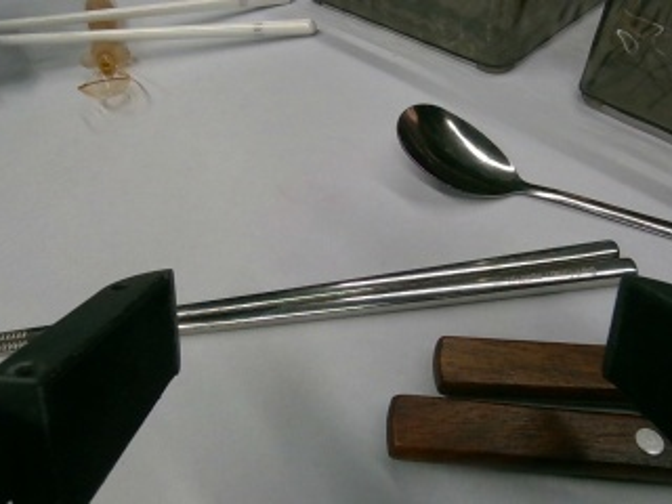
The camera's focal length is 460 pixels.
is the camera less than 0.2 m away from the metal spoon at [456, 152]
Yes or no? Yes
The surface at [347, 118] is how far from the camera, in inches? The surface at [347, 118] sits about 8 in away.
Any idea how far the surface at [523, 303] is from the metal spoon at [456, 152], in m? They're about 0.06 m apart.
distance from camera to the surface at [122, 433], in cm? Roughly 7 cm.
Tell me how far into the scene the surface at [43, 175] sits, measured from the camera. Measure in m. The surface at [43, 175] sits about 0.22 m away.
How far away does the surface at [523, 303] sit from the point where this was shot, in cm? The camera is 14 cm from the surface at [523, 303].
